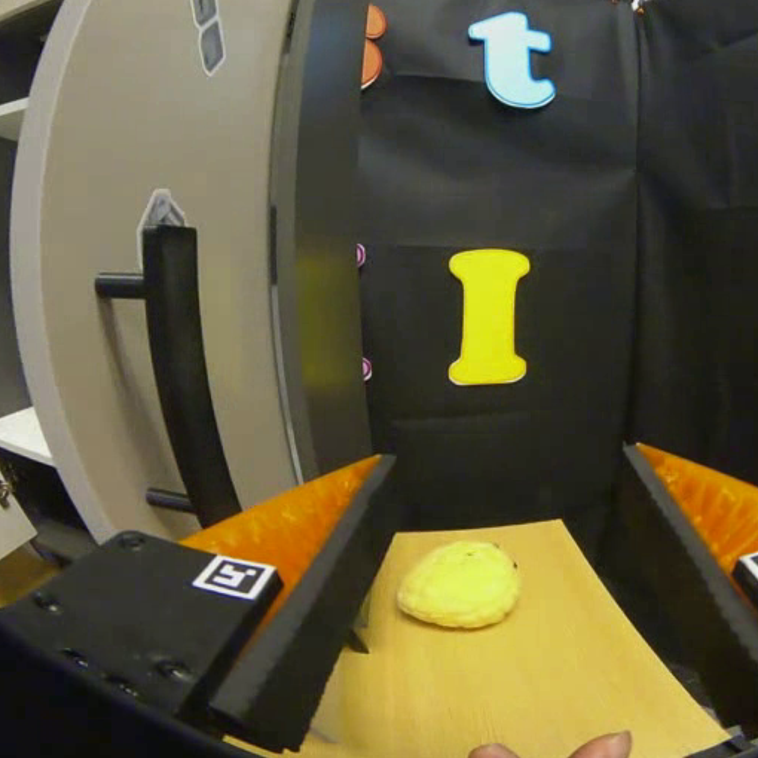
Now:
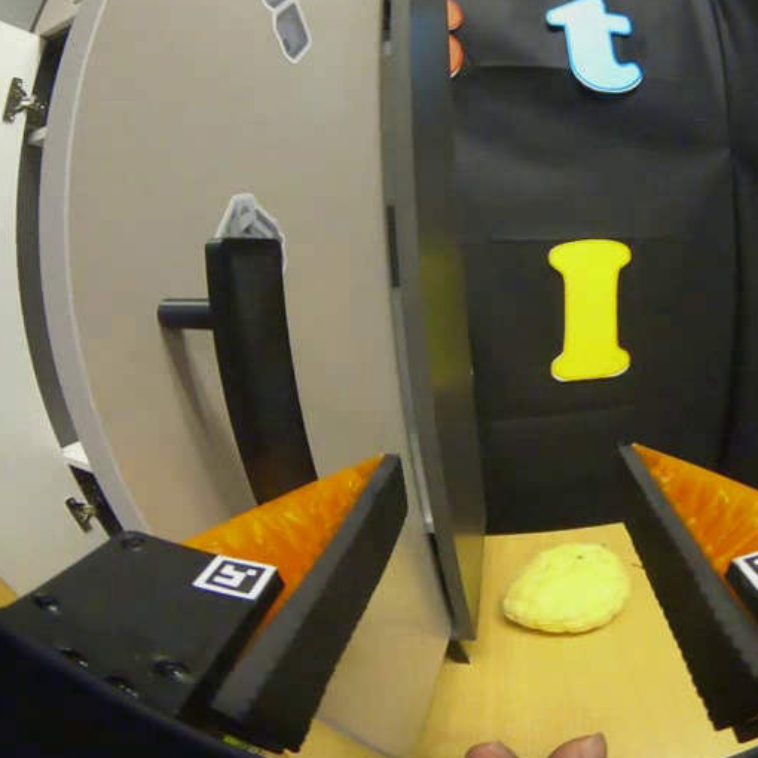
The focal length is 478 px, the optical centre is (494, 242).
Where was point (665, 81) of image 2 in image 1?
[578, 98]
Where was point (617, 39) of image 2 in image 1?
[535, 55]
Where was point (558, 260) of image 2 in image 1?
[458, 267]
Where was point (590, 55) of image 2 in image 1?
[506, 70]
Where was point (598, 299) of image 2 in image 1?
[496, 307]
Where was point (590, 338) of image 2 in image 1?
[488, 344]
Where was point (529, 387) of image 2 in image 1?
[428, 388]
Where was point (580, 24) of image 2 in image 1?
[500, 39]
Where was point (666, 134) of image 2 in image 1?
[575, 150]
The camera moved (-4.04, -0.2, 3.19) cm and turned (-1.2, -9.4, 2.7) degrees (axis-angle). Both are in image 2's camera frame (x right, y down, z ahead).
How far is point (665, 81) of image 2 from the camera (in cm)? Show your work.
In image 1: (578, 98)
Lens distortion: too large to triangulate
Estimated depth: about 101.3 cm
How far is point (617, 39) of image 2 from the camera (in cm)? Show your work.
In image 1: (535, 55)
Lens distortion: too large to triangulate
Estimated depth: about 100.4 cm
